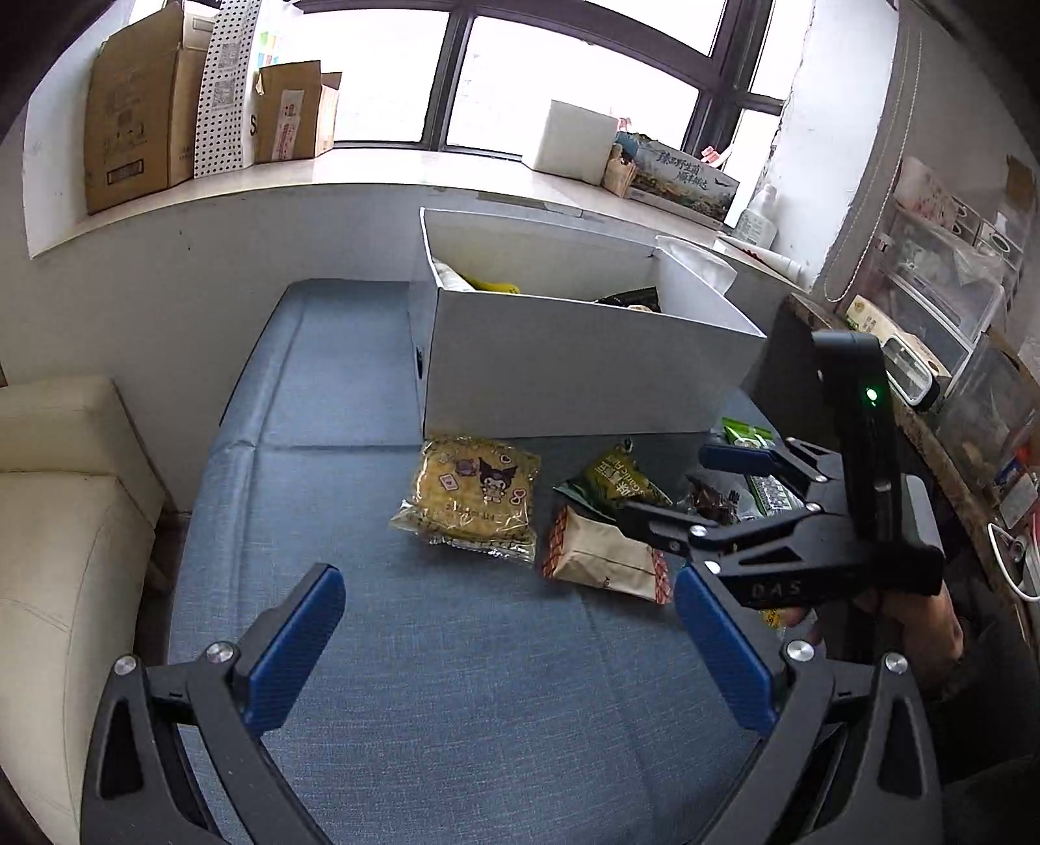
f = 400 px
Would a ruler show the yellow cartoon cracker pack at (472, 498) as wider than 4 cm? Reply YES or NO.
YES

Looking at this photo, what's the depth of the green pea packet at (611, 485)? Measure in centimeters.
Its depth is about 26.1 cm.

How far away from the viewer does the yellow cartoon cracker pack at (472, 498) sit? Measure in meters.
That's 0.243 m.

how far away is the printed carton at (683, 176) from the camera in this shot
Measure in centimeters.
I'd estimate 68.3 cm.

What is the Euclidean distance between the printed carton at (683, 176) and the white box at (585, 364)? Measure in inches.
Straight line: 30.2 in.

